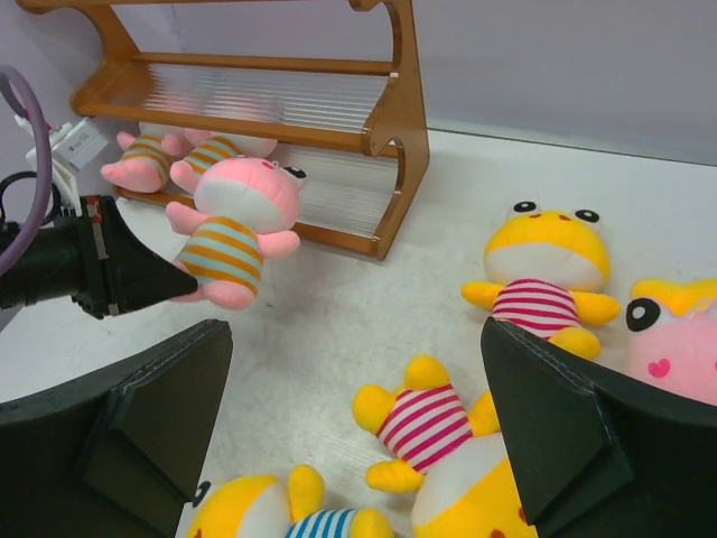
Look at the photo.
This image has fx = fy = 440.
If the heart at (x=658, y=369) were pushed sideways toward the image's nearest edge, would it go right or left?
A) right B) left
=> A
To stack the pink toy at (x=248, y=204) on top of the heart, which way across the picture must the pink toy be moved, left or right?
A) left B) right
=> B
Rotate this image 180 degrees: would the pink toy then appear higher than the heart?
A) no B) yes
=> A
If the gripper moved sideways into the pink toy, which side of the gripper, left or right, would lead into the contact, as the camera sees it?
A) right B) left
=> B
